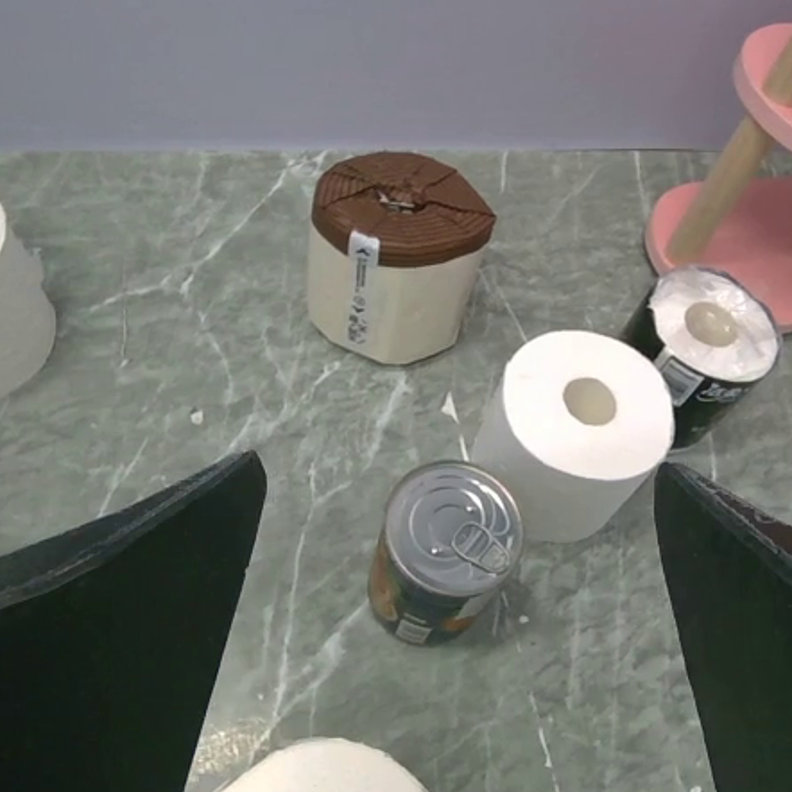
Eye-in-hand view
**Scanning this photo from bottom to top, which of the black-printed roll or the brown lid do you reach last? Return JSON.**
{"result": "the brown lid"}

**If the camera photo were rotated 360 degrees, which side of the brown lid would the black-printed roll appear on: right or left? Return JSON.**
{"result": "right"}

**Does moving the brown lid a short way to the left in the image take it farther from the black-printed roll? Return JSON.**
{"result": "yes"}

